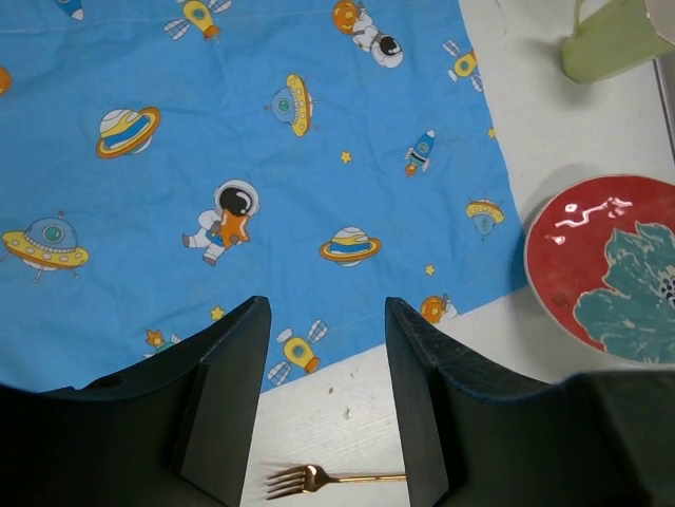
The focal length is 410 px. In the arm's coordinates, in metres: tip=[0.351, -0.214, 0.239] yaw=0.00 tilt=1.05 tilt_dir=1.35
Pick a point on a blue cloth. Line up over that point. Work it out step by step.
Blue cloth: pixel (205, 200)
Going straight down, the gripper lands at: (244, 308)
Offset right in the picture ≈ -0.036 m
Offset up in the picture ≈ 0.092 m
Picture right, in the arm's axes = (cos(yaw), sin(yaw)) = (cos(0.00), sin(0.00)) = (1.000, 0.000)
Picture up, in the arm's axes = (-sin(yaw), cos(yaw)) = (0.000, 1.000)
Move = offset right · picture right + offset up · picture up = -0.036 · (1.000, 0.000) + 0.092 · (0.000, 1.000) = (-0.036, 0.092) m
New position = tip + move = (0.351, -0.214) + (-0.036, 0.092) = (0.315, -0.122) m
Distance to move = √((-0.036)² + 0.092²) = 0.099 m
Lined up before moving (within 0.02 m)? 0.099 ≥ 0.02, so no
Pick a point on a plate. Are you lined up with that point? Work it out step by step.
Plate: pixel (601, 242)
Going straight down, the gripper lands at: (244, 308)
Offset right in the picture ≈ 0.375 m
Offset up in the picture ≈ 0.069 m
Picture right, in the arm's axes = (cos(yaw), sin(yaw)) = (cos(0.00), sin(0.00)) = (1.000, 0.000)
Picture up, in the arm's axes = (-sin(yaw), cos(yaw)) = (0.000, 1.000)
Move = offset right · picture right + offset up · picture up = 0.375 · (1.000, 0.000) + 0.069 · (0.000, 1.000) = (0.375, 0.069) m
New position = tip + move = (0.351, -0.214) + (0.375, 0.069) = (0.726, -0.145) m
Distance to move = √(0.375² + 0.069²) = 0.381 m
Lined up (within 0.02 m)? 0.381 ≥ 0.02, so no
